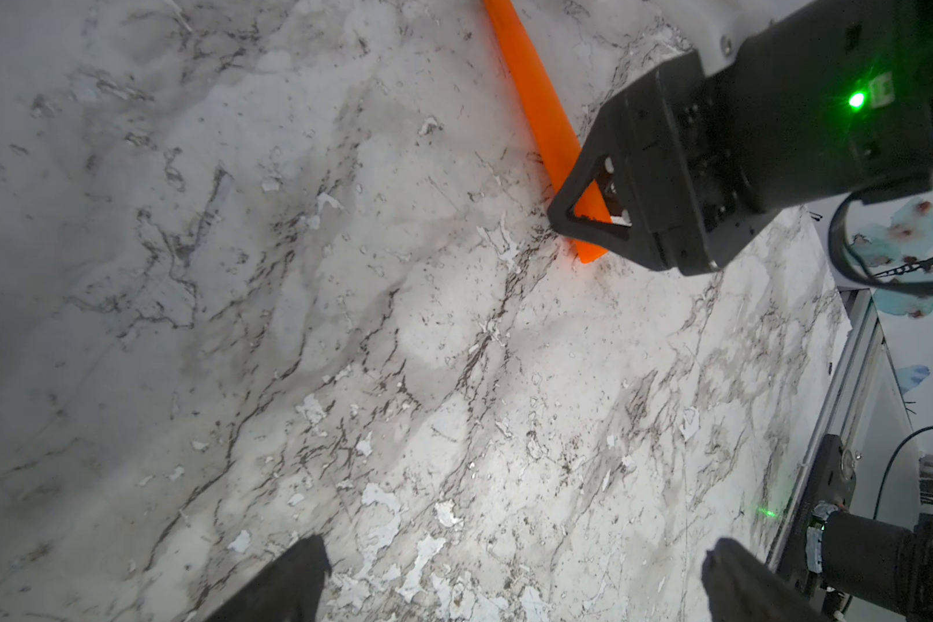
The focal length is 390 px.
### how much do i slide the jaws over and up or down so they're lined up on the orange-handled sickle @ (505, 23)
left 0.1 centimetres / up 13.4 centimetres

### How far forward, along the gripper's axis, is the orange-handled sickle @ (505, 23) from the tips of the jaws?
19.7 centimetres

